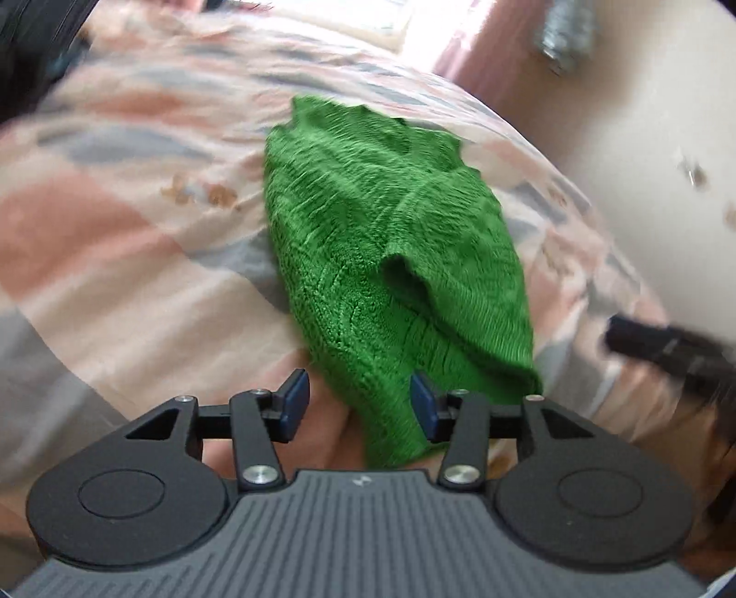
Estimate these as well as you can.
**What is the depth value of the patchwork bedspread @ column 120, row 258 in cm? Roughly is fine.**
20 cm.

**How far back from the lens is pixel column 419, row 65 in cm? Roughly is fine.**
123 cm.

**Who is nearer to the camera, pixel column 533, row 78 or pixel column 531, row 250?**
Pixel column 531, row 250.

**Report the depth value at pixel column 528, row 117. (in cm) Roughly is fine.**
194 cm.

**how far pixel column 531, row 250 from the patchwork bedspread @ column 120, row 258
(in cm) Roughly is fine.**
41 cm.

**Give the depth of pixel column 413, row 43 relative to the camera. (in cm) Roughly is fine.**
177 cm.

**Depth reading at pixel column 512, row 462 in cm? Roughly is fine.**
21 cm.

